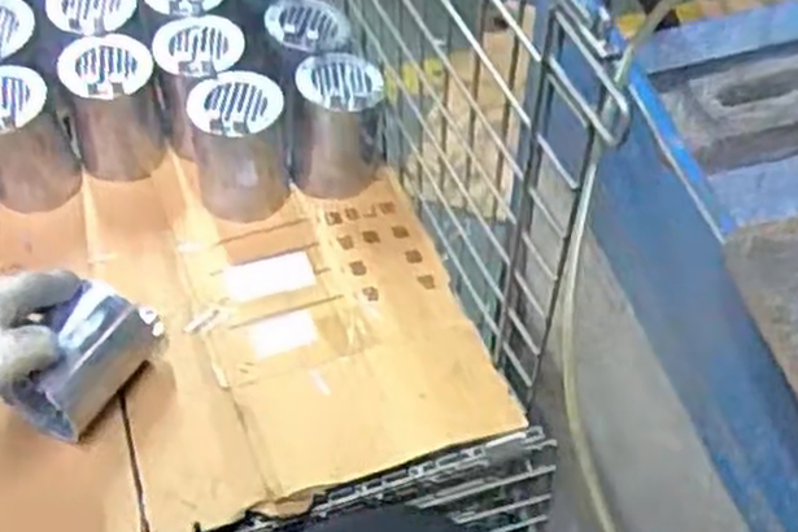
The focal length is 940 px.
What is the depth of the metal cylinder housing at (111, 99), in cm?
95.2
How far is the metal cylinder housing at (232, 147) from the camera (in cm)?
92.7
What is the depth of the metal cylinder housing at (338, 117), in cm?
95.2
